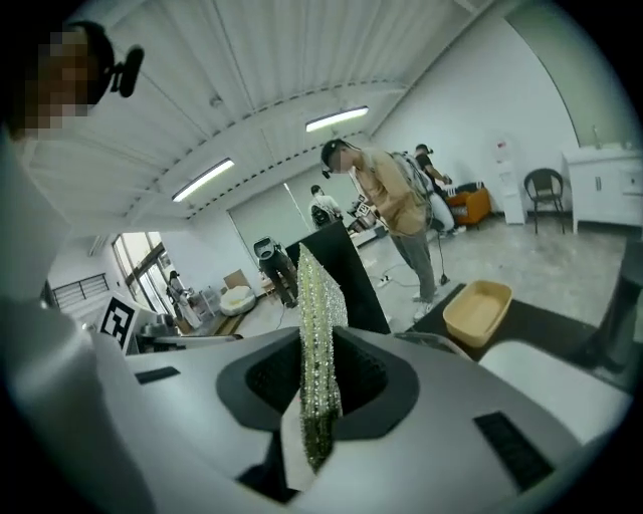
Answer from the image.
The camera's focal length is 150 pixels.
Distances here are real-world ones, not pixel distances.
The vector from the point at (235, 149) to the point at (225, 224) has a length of 7 feet.
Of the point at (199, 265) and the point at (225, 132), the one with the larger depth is the point at (199, 265).
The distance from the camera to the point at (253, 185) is 12 feet.
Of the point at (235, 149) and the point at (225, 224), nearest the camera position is the point at (235, 149).
